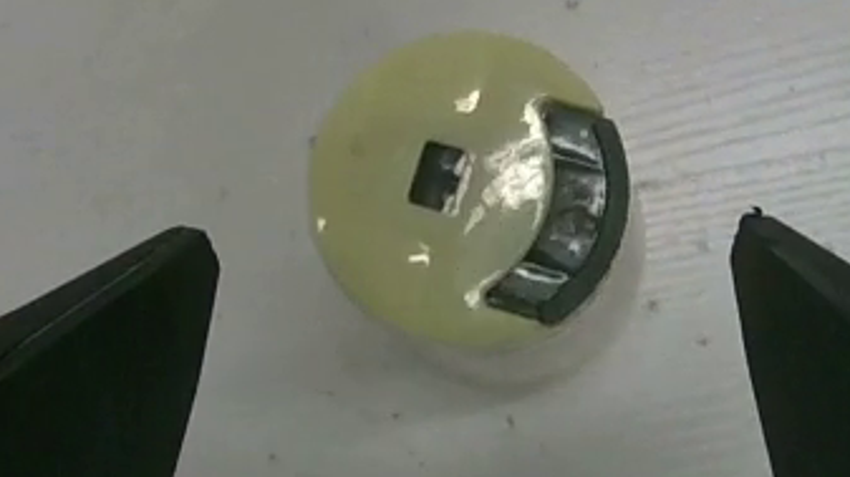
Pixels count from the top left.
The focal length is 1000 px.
- By how much, and which way, is the yellow-capped jar off to the side of the gripper?
- 0.3 centimetres left
- Tell me how far into the scene the yellow-capped jar sits, measured from the camera.
- 14.2 centimetres
